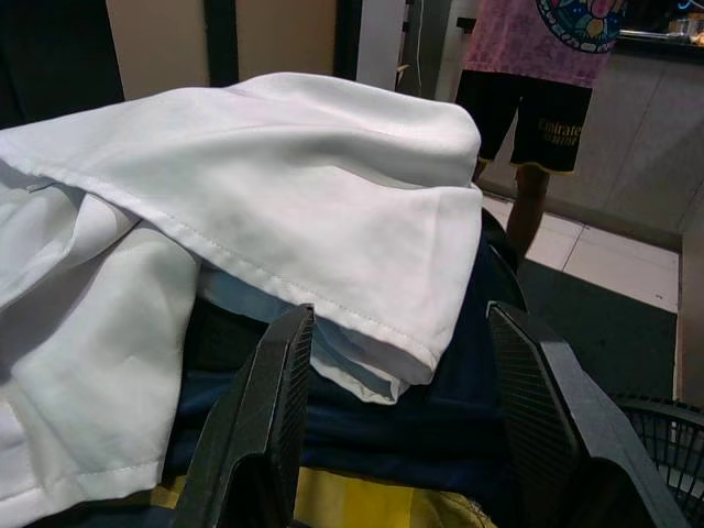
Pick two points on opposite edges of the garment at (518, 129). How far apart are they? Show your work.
Real span: about 19.9 cm
Opposite edges: (513, 164), (527, 77)
Span in the image = sqrt((527 - 513)^2 + (164 - 77)^2) = 88 px
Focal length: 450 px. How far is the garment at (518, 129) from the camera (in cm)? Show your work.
Depth = focal length * real span / span in the image = 450 * 19.9 / 88 = 101.8 cm
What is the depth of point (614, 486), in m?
0.07
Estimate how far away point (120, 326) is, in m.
0.15
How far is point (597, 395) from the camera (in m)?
0.07
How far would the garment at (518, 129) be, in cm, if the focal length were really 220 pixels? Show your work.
Depth = focal length * real span / span in the image = 220 * 19.9 / 88 = 49.8 cm
